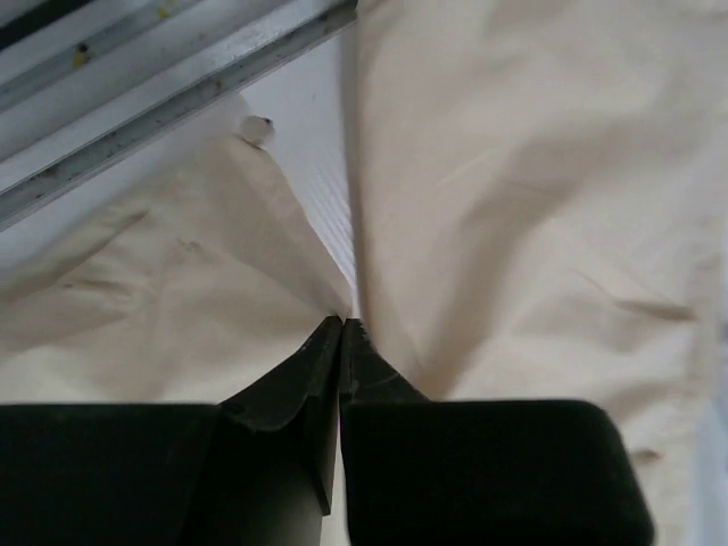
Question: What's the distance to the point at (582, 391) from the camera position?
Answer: 297 mm

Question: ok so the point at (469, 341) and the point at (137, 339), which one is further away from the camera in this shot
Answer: the point at (469, 341)

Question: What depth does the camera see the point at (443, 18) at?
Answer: 194 mm

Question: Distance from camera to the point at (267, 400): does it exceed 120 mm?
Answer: no

